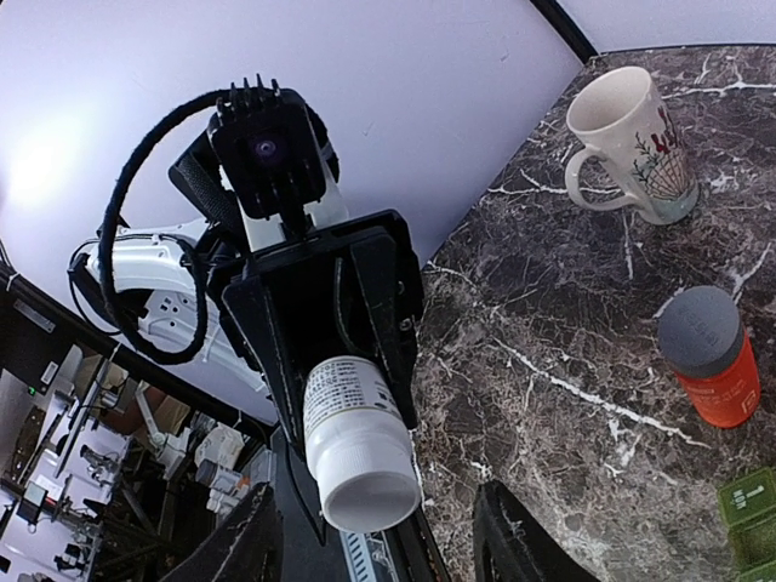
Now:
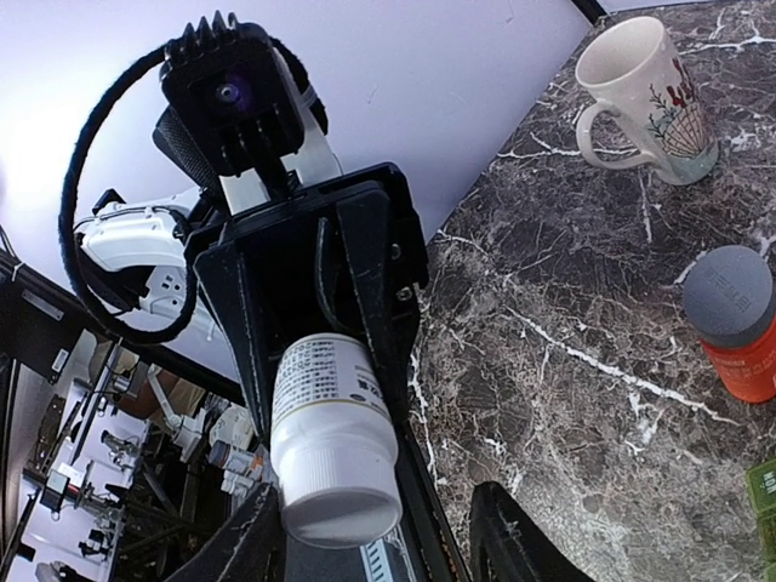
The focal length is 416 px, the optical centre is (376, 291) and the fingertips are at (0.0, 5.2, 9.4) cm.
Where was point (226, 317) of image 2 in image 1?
[256, 341]
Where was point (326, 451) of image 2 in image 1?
[360, 446]
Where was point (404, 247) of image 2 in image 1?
[406, 284]
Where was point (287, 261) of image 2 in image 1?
[309, 295]
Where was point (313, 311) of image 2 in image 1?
[331, 337]
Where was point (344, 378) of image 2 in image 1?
[368, 391]
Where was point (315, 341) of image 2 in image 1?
[338, 362]
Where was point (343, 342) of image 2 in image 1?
[361, 363]
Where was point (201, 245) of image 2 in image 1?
[224, 277]
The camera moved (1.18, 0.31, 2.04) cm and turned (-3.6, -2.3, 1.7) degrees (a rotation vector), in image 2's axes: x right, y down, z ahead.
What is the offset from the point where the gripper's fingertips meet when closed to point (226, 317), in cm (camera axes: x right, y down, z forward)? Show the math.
Same point in image 1: (256, 341)
Lens distortion: small
Corrected for the turn = (256, 341) rotated by (3.6, 2.3, -1.7) degrees = (276, 317)
Shift in x = 276 - 226 = 50 px
Pixels from centre = 276 - 376 = -100 px
Depth = (focal length * move right - pixels from centre * move ahead) / shift = (416 * 1.18 - (-100) * 2.04) / 50 = (490.88 - (-204)) / 50 = 694.88 / 50 = 13.9 cm
Right of the camera: about -5.3 cm
Down from the camera: about 0.9 cm
From the fingertips = (right, down, depth) - fingertips = (-5.3, 0.9, 13.9) - (0.0, 5.2, 9.4) = (-5.3, -4.3, 4.5) cm
Is that point where the fingertips would close? no
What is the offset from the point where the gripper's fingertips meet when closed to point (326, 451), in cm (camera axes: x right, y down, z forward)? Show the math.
Same point in image 1: (360, 446)
Lens distortion: small
Corrected for the turn = (360, 446) rotated by (3.6, 2.3, -1.7) degrees = (381, 417)
Shift in x = 381 - 326 = 55 px
Pixels from centre = 381 - 376 = 5 px
Depth = (focal length * move right - pixels from centre * move ahead) / shift = (416 * 1.18 - 5 * 2.04) / 55 = (490.88 - 10.2) / 55 = 480.68 / 55 = 8.7 cm
Right of the camera = (x - centre x) * depth / focal length = (326 - 376) * 8.7 / 416 = -1.0 cm
Down from the camera = (y - centre y) * depth / focal length = (451 - 291) * 8.7 / 416 = 3.3 cm
From the fingertips = (right, down, depth) - fingertips = (-1.0, 3.3, 8.7) - (0.0, 5.2, 9.4) = (-1.0, -1.9, -0.7) cm
Is that point where the fingertips would close? maybe
